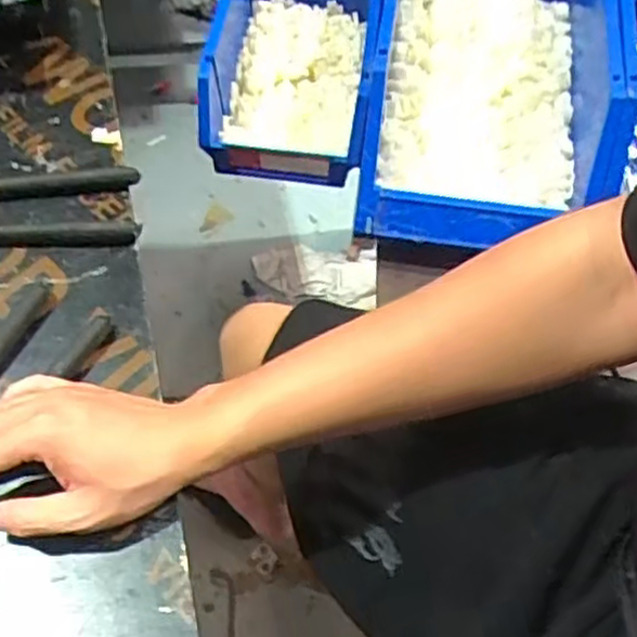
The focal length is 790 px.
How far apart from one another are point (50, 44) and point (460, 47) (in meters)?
0.40

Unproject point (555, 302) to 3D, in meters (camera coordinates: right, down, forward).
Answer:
(0.121, -0.008, 0.411)

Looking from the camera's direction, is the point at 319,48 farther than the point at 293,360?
Yes

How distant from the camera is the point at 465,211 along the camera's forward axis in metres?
0.69

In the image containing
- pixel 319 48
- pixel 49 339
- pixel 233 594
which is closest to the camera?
pixel 49 339

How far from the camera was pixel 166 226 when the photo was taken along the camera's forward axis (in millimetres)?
1395

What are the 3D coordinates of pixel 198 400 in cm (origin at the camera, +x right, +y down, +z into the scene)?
(-7.2, 4.9, 47.3)

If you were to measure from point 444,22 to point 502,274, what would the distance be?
1.578 feet

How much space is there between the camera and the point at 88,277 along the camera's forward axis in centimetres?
56.3

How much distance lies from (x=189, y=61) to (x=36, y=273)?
108.9 cm

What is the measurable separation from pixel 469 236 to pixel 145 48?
3.046ft

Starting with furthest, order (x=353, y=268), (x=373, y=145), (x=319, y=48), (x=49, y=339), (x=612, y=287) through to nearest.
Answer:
(x=353, y=268) > (x=319, y=48) > (x=373, y=145) > (x=49, y=339) > (x=612, y=287)

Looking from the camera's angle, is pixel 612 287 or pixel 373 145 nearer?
pixel 612 287

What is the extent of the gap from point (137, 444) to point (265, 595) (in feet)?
2.51

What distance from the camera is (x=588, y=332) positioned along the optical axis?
1.348ft

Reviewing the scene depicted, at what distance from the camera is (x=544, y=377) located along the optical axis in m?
0.43

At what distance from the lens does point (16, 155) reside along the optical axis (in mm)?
617

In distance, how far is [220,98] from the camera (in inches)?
29.73

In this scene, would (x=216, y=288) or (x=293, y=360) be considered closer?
(x=293, y=360)

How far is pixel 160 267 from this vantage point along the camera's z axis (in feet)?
4.55

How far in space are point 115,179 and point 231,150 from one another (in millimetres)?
152

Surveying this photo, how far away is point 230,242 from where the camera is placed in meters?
1.42

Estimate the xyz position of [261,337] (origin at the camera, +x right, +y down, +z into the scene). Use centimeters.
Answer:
(-4.6, 1.5, 63.9)
